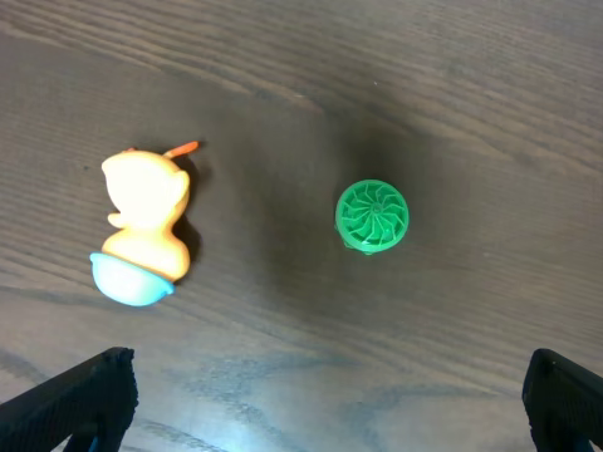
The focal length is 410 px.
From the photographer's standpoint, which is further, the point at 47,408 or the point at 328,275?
the point at 328,275

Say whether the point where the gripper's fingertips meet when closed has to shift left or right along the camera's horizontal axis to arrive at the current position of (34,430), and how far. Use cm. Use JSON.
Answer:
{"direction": "left", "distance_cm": 5.0}

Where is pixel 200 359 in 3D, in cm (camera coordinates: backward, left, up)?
(-28.3, 6.9, -9.2)

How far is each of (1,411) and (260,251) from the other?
0.233 m

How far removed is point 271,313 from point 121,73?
22.6cm

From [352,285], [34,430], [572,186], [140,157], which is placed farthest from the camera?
[572,186]

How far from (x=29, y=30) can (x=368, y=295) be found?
0.345m

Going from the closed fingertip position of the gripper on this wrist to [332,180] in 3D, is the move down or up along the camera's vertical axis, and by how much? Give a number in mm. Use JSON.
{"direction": "up", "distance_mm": 69}

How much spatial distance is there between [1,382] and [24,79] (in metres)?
0.226

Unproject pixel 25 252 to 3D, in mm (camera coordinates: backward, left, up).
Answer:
(-297, 195, -19)

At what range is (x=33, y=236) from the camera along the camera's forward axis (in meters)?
0.301

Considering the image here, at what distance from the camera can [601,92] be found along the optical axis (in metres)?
0.342

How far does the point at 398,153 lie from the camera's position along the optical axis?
1.059 ft

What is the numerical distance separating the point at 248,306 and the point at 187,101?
0.556 feet

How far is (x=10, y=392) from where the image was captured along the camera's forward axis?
276 mm

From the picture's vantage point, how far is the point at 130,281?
0.825 ft

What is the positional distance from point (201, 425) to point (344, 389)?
98mm

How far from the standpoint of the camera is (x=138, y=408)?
0.901 ft

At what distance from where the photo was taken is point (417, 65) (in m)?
0.343

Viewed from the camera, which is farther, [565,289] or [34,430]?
[565,289]

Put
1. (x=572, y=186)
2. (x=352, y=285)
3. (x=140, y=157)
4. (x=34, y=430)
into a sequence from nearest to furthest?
(x=34, y=430) < (x=140, y=157) < (x=352, y=285) < (x=572, y=186)

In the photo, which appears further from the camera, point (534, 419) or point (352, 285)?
point (352, 285)

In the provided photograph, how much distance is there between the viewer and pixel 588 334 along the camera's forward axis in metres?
0.291

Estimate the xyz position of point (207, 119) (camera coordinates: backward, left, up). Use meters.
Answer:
(-0.326, 0.073, 0.084)

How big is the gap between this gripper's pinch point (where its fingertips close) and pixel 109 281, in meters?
0.198

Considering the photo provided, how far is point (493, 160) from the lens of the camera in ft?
1.062

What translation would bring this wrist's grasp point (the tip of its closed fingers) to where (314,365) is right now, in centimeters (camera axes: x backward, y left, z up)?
(-18.8, -0.5, -6.3)
